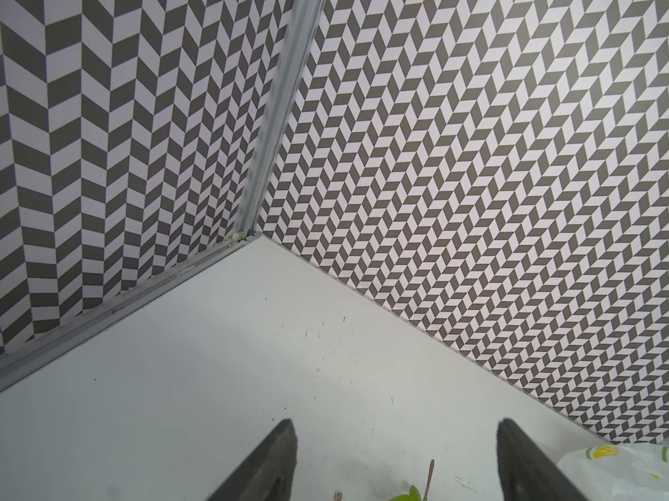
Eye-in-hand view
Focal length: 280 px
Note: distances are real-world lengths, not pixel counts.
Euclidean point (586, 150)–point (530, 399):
20.9 inches
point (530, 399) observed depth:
23.1 inches
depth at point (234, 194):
24.8 inches
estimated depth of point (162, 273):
21.2 inches
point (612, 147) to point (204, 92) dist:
24.9 inches
